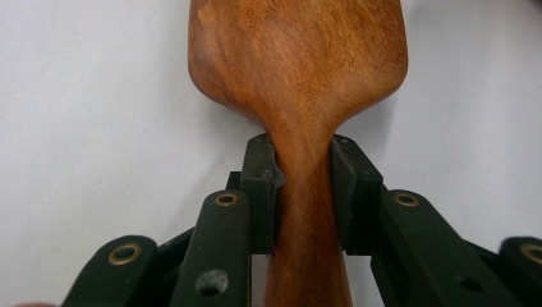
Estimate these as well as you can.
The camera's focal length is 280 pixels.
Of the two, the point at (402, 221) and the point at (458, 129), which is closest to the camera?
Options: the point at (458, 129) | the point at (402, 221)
the point at (402, 221)
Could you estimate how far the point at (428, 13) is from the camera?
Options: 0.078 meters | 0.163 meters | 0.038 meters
0.163 meters
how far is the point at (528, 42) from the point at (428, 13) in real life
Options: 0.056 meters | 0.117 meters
0.056 meters
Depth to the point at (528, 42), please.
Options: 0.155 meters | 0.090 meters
0.155 meters
